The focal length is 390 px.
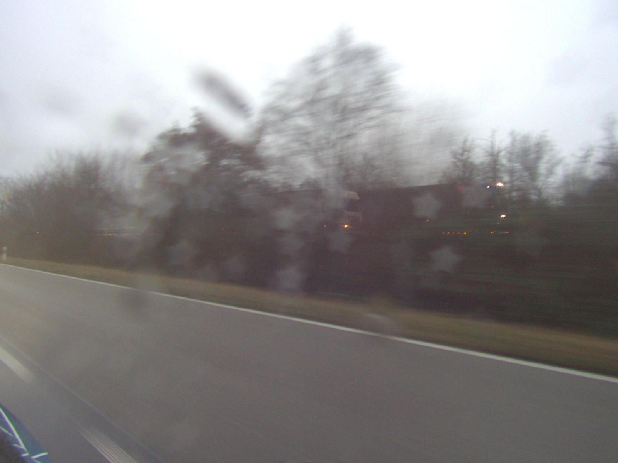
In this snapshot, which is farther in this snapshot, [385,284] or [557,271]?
[385,284]

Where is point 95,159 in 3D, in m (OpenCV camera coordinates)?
(-15.74, -5.20, 28.67)

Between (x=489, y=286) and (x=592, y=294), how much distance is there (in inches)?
72.6

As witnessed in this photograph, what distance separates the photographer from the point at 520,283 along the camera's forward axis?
8.12 meters

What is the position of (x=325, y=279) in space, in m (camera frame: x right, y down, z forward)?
(0.60, 1.71, 14.09)

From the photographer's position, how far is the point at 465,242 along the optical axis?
34.1 ft

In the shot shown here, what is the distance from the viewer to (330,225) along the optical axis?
13238mm

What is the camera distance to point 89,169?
27.9 meters

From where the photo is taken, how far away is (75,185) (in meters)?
31.9

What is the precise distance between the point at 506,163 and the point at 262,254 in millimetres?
8483

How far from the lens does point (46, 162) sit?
33.9m

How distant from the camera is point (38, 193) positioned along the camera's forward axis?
36.7 meters

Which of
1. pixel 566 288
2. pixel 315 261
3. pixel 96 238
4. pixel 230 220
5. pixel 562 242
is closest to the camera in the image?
pixel 566 288

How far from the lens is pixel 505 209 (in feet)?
33.1

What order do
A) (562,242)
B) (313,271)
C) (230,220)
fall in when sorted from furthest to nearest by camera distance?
(230,220) → (313,271) → (562,242)

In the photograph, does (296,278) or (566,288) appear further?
(296,278)

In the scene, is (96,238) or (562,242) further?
(96,238)

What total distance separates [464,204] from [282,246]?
6.57m

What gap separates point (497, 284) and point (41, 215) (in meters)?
40.2

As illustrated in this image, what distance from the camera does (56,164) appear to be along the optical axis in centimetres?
3250

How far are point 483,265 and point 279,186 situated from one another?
441 inches

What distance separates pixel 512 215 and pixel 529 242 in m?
0.76

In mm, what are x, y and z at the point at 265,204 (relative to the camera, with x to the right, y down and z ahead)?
(-2049, -1250, 18519)
